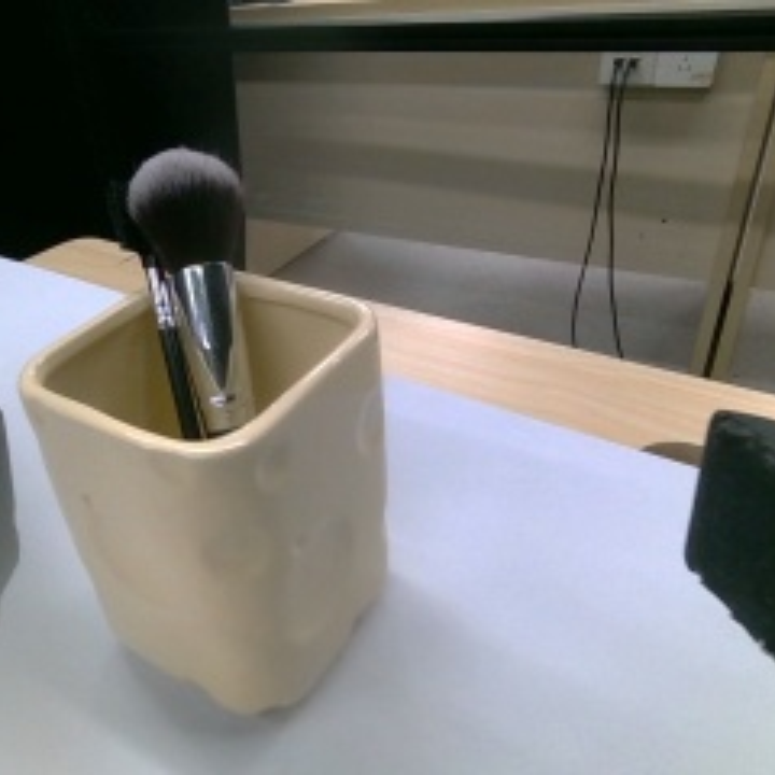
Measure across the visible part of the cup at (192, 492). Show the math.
Physical span ≈ 9.7 cm
Edges: (56, 492), (385, 492)
Apparent span = 385 − 56 = 329 px
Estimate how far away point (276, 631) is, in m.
0.19
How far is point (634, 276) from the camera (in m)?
1.34
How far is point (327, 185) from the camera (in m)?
1.61
